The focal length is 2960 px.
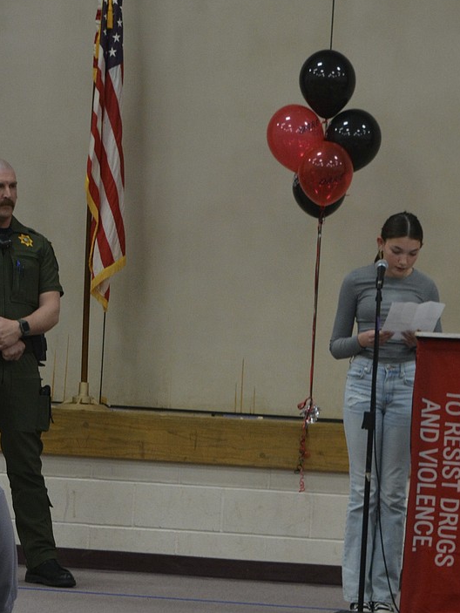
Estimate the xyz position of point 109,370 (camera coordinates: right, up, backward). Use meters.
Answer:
(-0.72, -0.38, -17.78)

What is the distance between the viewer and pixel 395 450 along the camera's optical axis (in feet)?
40.4

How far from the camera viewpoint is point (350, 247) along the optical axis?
17.4 meters

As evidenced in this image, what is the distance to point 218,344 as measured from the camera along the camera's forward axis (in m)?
17.7

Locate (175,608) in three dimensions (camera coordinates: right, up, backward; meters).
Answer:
(-0.24, -1.34, -13.09)

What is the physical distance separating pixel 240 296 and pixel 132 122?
4.07 ft

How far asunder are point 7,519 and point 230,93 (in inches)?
411

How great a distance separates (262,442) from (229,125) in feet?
7.86

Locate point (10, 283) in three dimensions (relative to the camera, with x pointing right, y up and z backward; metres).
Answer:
(-0.99, 0.10, -13.32)

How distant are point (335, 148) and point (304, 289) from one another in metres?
2.28

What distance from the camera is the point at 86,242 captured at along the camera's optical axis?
17.4m

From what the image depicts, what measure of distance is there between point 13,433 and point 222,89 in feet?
16.2

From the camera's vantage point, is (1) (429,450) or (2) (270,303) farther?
(2) (270,303)

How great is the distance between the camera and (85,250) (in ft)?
57.7

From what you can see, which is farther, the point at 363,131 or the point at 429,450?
the point at 363,131

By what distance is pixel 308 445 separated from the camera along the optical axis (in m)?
16.0

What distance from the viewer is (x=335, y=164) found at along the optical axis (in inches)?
602

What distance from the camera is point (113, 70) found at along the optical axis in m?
16.9

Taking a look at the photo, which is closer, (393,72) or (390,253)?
(390,253)

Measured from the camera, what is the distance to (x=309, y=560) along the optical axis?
16.3m

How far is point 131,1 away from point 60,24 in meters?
0.45
